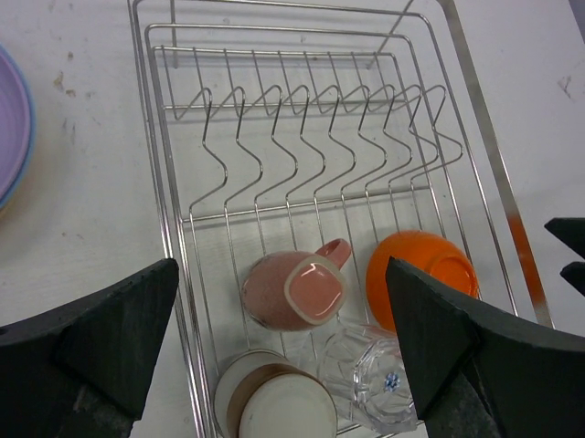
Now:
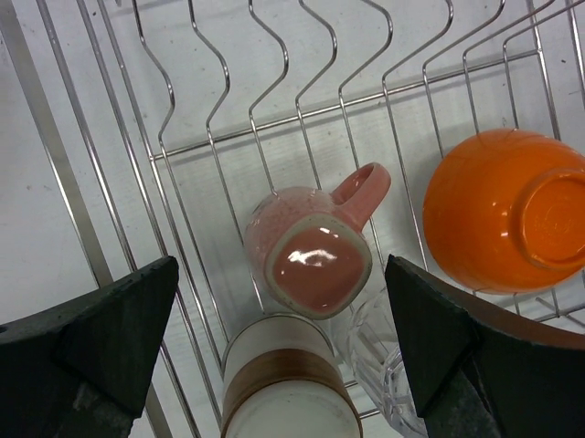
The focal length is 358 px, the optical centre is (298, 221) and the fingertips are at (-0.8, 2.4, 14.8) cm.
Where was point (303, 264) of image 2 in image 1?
[308, 285]
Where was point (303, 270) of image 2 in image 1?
[308, 289]
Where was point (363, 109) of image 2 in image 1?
[325, 208]
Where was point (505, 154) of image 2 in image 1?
[416, 242]
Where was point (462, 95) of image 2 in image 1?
[387, 208]
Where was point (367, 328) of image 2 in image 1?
[333, 353]
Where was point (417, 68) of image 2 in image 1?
[361, 187]
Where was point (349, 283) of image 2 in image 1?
[334, 301]
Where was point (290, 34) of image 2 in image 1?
[298, 154]
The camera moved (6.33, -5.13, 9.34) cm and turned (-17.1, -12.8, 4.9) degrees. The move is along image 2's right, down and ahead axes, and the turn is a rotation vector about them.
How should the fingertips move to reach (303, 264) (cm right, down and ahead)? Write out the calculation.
In image 1: (308, 285)
Lens distortion: small
With the camera's turn undone = (308, 285) rotated by (17.1, 12.8, -4.9) degrees = (391, 173)
Parallax in y = 173 − 264 = -91 px
Pixels from centre = 173 − 221 = -48 px
Depth = (focal length × move down − pixels from centre × move ahead) / parallax = (358 × (-5.13) − (-48) × 9.34) / (-91) = (-1836.54 − (-448.32)) / (-91) = -1388.22 / (-91) = 15.3 cm
Right of the camera = (x − centre x) × depth / focal length = (303 − 298) × 15.3 / 358 = 0.2 cm
Down from the camera = (y − centre y) × depth / focal length = (264 − 221) × 15.3 / 358 = 1.8 cm
Offset = (right, down, depth) − fingertips = (0.2, 1.8, 15.3) − (-0.8, 2.4, 14.8) = (1.0, -0.6, 0.5) cm
Between the fingers? maybe
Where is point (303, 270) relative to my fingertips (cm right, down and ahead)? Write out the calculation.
In image 1: (308, 289)
Lens distortion: small
With the camera's turn undone = (308, 289) rotated by (17.1, 12.8, -4.9) degrees = (391, 177)
Parallax in y = 177 − 270 = -93 px
Pixels from centre = 177 − 221 = -44 px
Depth = (focal length × move down − pixels from centre × move ahead) / parallax = (358 × (-5.13) − (-44) × 9.34) / (-93) = (-1836.54 − (-410.96)) / (-93) = -1425.58 / (-93) = 15.3 cm
Right of the camera = (x − centre x) × depth / focal length = (303 − 298) × 15.3 / 358 = 0.2 cm
Down from the camera = (y − centre y) × depth / focal length = (270 − 221) × 15.3 / 358 = 2.1 cm
Offset = (right, down, depth) − fingertips = (0.2, 2.1, 15.3) − (-0.8, 2.4, 14.8) = (1.0, -0.3, 0.5) cm
Between the fingers? maybe
